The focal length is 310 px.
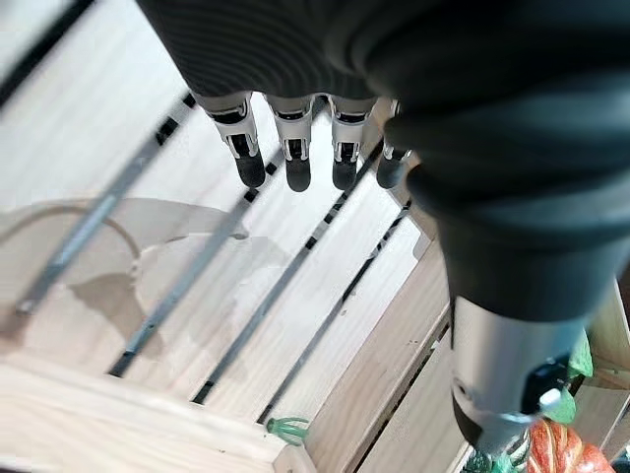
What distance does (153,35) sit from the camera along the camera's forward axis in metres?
0.183

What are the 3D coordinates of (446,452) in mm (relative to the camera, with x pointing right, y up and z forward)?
(99, -155, 241)

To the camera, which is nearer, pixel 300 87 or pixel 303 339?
pixel 300 87

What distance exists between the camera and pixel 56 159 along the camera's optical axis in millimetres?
178

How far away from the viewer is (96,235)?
19.9 centimetres

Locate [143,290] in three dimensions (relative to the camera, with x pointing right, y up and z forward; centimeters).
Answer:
(-12.6, -2.6, 22.1)

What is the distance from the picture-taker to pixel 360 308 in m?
0.329

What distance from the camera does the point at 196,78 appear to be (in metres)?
0.084

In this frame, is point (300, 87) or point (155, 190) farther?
point (155, 190)

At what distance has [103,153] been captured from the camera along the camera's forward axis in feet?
0.619

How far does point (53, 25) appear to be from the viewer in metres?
0.160

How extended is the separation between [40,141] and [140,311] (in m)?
0.120

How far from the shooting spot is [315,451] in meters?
0.309

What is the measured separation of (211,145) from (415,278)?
24.5 cm

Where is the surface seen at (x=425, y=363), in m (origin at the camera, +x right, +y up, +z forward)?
(0.100, -0.103, 0.290)

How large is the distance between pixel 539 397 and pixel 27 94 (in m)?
0.250

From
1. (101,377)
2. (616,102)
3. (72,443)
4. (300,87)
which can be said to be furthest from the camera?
(101,377)

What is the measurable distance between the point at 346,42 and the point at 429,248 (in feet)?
1.043

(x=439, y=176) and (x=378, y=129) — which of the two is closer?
(x=439, y=176)

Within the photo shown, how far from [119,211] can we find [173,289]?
0.213 feet

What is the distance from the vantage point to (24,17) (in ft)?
0.501

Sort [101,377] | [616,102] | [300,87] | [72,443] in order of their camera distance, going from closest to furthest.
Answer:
[616,102] < [300,87] < [72,443] < [101,377]

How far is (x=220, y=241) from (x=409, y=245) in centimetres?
19.7
